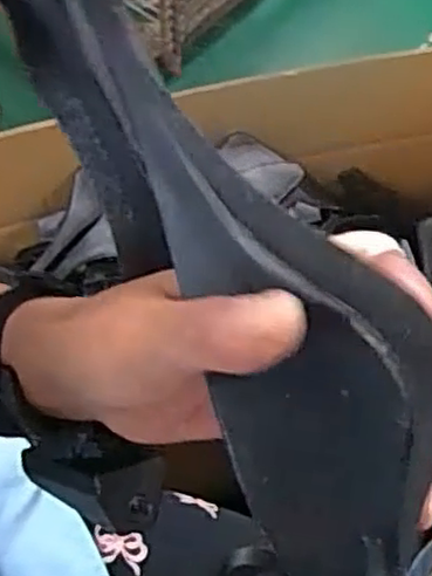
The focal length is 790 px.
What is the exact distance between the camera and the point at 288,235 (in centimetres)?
19.9

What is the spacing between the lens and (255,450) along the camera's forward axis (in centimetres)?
21.8

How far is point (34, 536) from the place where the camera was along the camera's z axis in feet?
1.505

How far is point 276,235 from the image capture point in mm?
202

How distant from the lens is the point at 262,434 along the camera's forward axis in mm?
218

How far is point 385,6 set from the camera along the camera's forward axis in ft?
5.658

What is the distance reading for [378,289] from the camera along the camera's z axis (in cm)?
18.0

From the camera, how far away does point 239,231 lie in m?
0.214

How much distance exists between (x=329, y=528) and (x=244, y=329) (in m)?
0.064

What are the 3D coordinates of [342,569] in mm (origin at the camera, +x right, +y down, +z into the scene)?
(35, 77, 212)

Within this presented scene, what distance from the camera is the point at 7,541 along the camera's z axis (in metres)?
0.448

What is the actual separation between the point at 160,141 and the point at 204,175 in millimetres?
20

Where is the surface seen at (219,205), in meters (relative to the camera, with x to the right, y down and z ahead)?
(0.001, -0.022, 0.218)

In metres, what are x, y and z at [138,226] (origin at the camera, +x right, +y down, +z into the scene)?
(-0.027, -0.022, 0.291)
